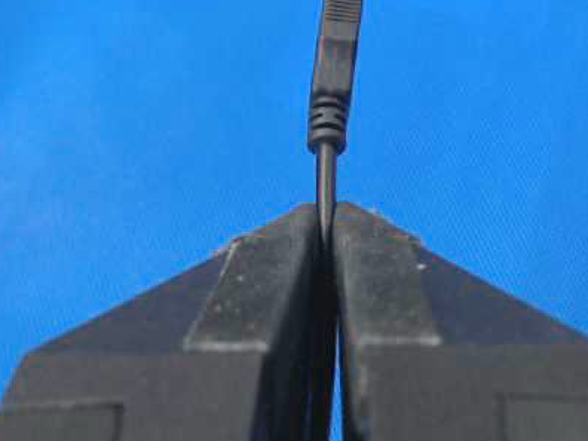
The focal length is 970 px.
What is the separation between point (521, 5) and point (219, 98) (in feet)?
0.379

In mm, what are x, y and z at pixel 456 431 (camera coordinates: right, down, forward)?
(12, 16, 73)

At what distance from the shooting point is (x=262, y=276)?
112mm

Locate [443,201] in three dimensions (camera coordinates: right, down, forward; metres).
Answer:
(0.048, -0.006, 0.312)

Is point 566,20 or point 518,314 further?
point 566,20

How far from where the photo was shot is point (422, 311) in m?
0.097

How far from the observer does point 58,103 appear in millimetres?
331

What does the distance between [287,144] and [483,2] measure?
3.66 inches

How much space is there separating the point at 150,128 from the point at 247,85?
0.036m

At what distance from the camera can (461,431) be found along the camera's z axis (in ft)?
0.240

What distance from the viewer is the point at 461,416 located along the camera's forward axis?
7.5cm

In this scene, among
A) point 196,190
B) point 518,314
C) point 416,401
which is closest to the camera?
point 416,401

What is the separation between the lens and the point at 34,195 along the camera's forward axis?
315 mm

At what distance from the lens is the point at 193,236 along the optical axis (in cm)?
30.5

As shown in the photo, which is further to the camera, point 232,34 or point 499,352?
point 232,34

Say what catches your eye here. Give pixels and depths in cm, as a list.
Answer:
- blue counter [573,119]: 32.5 cm

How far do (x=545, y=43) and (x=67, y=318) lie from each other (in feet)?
0.617

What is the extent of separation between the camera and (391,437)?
7.3 cm
